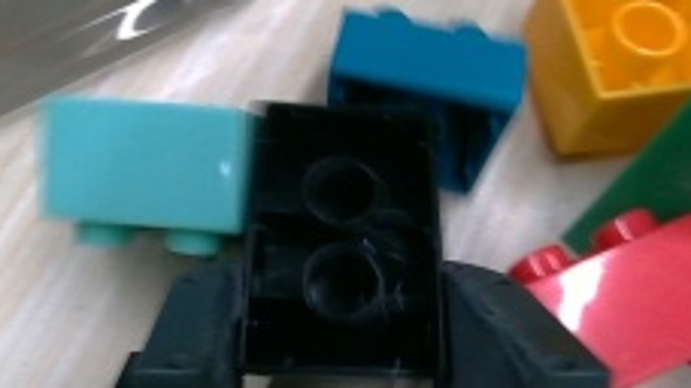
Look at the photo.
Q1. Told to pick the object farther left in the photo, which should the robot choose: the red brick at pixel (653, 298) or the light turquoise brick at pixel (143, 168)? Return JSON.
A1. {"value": "the light turquoise brick"}

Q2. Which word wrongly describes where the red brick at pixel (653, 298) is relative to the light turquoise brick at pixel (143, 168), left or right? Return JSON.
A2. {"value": "left"}

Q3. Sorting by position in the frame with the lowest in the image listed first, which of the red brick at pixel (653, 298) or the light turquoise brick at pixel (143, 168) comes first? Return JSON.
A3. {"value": "the red brick"}

